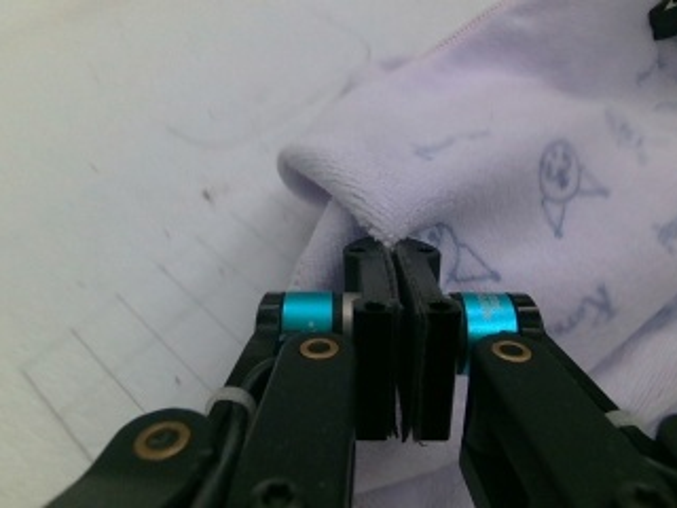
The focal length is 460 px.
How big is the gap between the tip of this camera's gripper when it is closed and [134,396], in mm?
100

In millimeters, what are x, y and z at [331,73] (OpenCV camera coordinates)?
(-4, -108, 275)

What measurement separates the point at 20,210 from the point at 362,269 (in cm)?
17.8

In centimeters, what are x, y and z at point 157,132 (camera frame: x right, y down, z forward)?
(-9.2, -6.2, 23.5)

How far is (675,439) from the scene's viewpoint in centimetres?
5.6

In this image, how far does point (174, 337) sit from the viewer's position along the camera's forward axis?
0.560ft

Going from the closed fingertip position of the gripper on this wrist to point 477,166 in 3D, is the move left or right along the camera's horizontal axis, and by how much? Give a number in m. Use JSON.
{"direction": "right", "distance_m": 0.032}

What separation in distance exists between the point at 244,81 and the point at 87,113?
0.278 ft

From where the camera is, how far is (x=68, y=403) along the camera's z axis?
15.4 centimetres

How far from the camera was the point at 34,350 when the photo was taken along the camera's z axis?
0.536ft

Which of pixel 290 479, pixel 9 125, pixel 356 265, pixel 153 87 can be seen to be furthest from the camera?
pixel 153 87

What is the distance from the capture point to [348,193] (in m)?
0.130

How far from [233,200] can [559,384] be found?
17.3cm

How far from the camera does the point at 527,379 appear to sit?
0.214 ft

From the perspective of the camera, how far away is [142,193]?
210 mm

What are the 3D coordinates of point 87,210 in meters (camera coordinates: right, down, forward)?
(-0.110, -0.019, 0.202)

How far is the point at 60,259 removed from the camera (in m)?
0.186

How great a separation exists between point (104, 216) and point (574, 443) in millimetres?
200

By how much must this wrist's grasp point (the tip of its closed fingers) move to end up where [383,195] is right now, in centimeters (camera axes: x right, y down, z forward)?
(0.2, -2.4, 1.4)

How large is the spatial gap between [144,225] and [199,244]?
0.027 metres

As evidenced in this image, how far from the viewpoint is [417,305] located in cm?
8.3

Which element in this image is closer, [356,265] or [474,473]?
[474,473]

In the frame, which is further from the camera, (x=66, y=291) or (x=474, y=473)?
(x=66, y=291)

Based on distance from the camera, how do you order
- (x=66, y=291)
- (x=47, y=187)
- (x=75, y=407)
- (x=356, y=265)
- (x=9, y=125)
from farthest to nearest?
1. (x=9, y=125)
2. (x=47, y=187)
3. (x=66, y=291)
4. (x=75, y=407)
5. (x=356, y=265)

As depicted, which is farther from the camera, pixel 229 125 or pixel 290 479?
pixel 229 125

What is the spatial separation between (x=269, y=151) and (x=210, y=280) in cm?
7.9

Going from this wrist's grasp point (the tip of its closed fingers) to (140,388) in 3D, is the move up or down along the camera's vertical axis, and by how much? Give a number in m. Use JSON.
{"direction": "down", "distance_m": 0.039}
